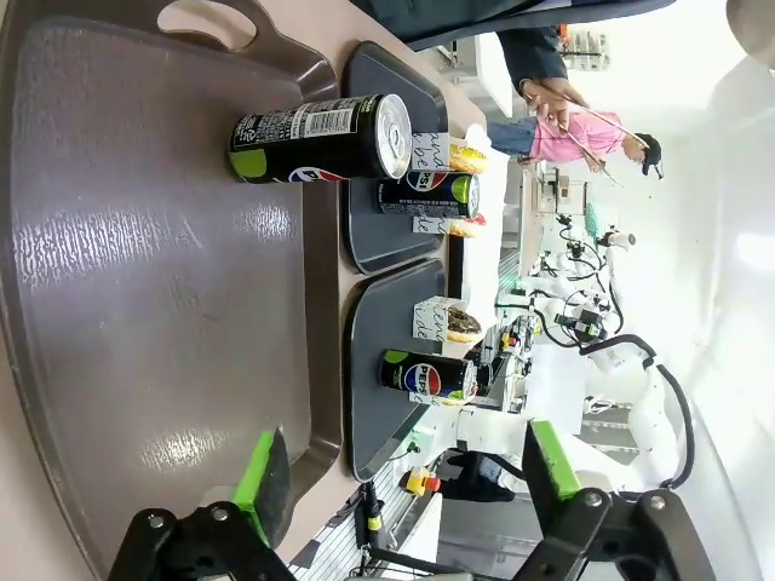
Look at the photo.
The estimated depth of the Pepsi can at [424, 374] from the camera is 53.1 centimeters.
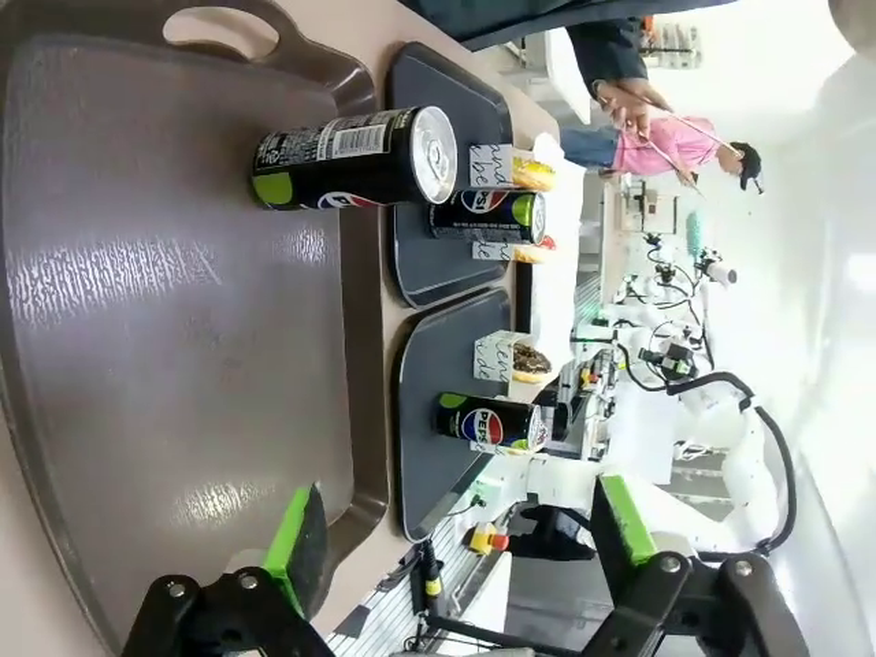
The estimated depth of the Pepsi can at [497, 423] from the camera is 52.3 centimeters.
